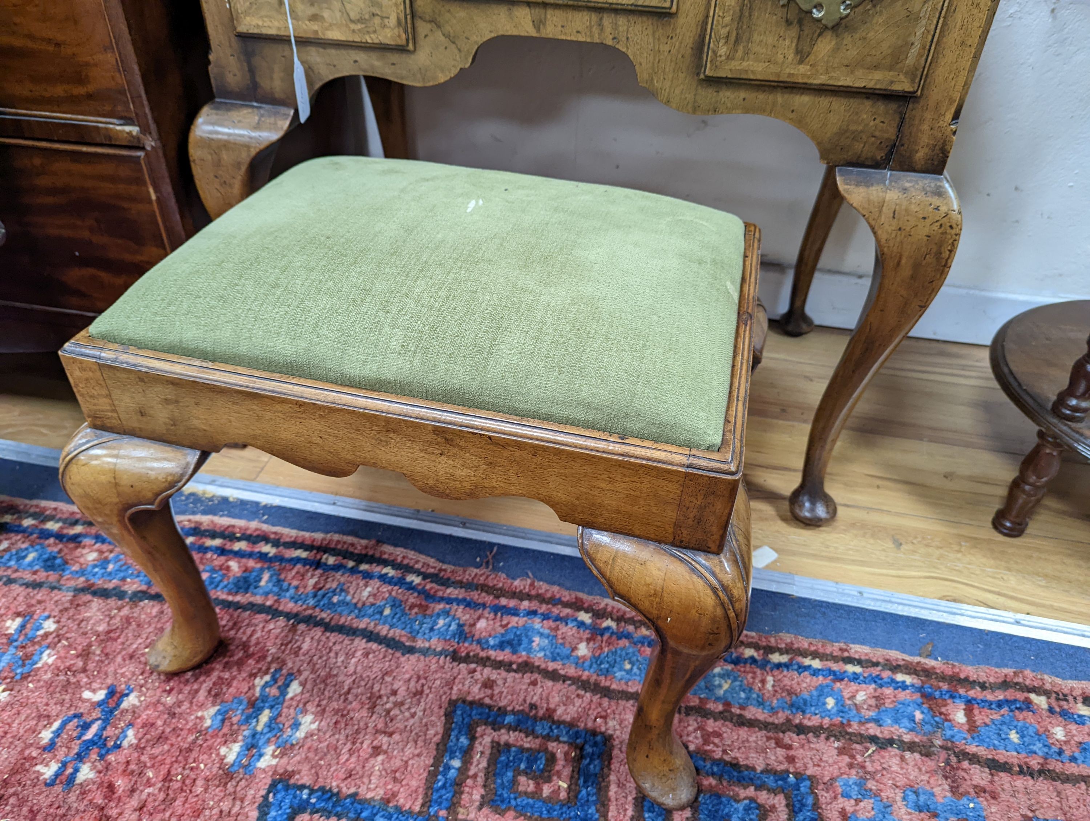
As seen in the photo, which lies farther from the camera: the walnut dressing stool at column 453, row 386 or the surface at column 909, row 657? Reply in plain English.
It's the surface at column 909, row 657.
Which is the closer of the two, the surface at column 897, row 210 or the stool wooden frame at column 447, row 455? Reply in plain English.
Going with the stool wooden frame at column 447, row 455.
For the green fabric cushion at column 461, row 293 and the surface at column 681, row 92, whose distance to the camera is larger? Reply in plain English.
The surface at column 681, row 92 lies farther out.
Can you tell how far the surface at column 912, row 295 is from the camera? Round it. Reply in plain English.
About 0.87 m.
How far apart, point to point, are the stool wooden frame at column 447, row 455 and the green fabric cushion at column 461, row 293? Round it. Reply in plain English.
It comes to 0.12 m.
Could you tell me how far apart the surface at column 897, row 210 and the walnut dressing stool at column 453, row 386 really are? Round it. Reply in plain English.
roughly 0.45 m
